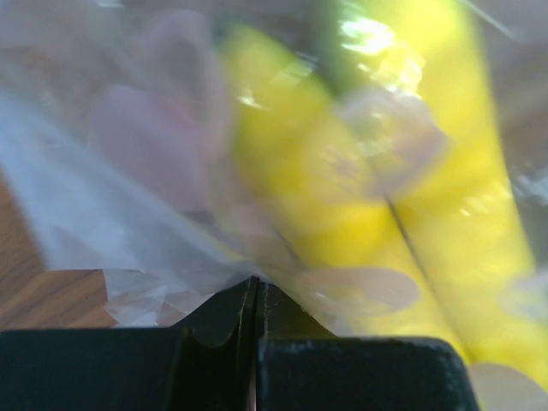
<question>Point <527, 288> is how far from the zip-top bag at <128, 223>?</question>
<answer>16.4 centimetres</answer>
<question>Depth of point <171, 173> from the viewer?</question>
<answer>11.9 centimetres</answer>
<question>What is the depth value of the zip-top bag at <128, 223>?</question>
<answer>12.9 centimetres</answer>
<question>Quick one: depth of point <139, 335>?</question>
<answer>3.3 centimetres</answer>
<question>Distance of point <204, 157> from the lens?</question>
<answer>11.6 centimetres</answer>
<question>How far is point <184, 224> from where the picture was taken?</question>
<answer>12.8 centimetres</answer>
